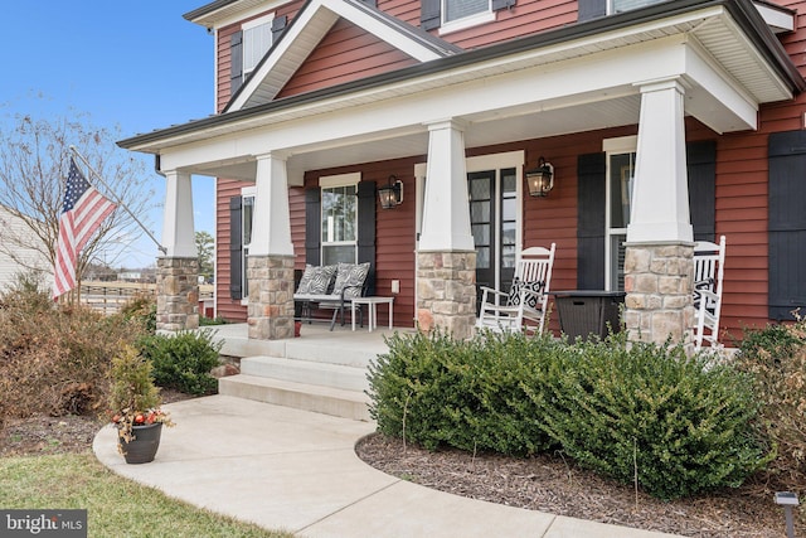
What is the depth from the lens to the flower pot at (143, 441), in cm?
373.2
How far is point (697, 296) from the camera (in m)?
5.24
